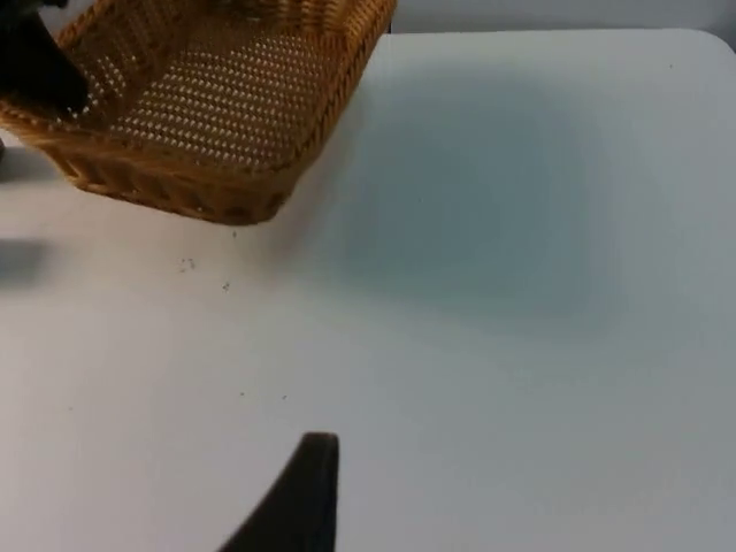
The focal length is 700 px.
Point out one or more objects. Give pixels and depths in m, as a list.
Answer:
- basket [208, 115]: 0.536 m

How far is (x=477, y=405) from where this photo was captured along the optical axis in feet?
1.47

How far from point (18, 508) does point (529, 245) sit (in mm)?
387

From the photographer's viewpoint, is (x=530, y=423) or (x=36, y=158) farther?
(x=36, y=158)

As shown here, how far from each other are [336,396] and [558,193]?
0.27 m

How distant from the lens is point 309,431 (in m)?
0.43

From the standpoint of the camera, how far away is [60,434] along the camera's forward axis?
1.412 ft

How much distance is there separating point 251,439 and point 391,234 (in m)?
0.20

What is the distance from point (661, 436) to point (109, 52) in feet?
1.50

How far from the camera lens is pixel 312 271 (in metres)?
0.52

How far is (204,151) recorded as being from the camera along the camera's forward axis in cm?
50.5

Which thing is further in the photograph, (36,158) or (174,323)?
(36,158)

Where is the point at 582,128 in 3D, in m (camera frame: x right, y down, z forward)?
(0.196, -0.153, 0.643)

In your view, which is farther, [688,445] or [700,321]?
[700,321]

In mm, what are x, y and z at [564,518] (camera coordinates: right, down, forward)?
(112, 126, 401)

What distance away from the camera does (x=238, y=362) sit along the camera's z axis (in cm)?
46.7

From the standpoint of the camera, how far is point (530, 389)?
45.7 cm

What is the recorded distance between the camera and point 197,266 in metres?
0.52
